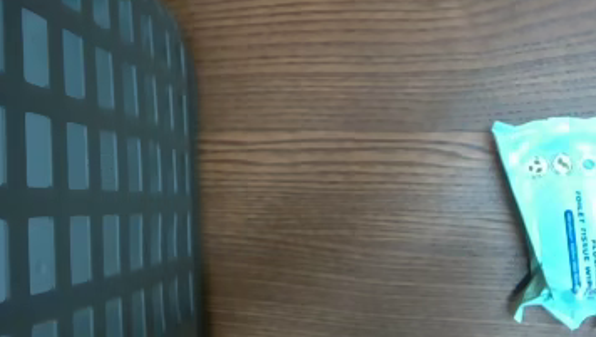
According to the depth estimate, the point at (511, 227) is 33 centimetres from the camera.
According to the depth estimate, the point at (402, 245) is 35 centimetres from the camera.
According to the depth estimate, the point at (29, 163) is 19 centimetres from the camera.
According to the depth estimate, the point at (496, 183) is 34 centimetres from the camera.
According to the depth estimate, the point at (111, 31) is 26 centimetres from the camera.
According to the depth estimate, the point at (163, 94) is 32 centimetres from the camera.
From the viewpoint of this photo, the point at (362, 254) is 36 centimetres away.
